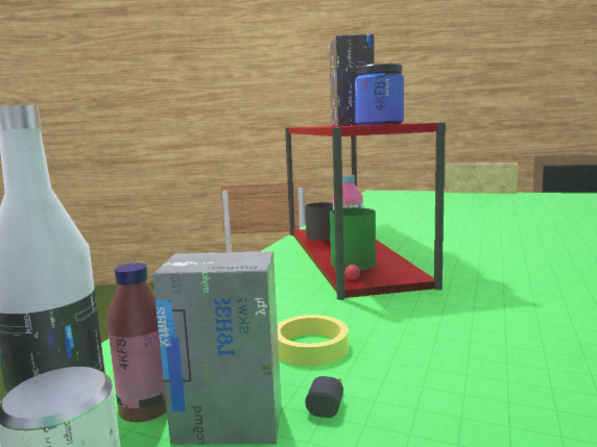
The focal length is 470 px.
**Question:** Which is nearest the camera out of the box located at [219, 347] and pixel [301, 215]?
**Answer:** The box located at [219, 347].

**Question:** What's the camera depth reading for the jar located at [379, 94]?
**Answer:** 77.5 centimetres.

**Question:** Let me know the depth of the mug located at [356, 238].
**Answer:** 84.7 centimetres.

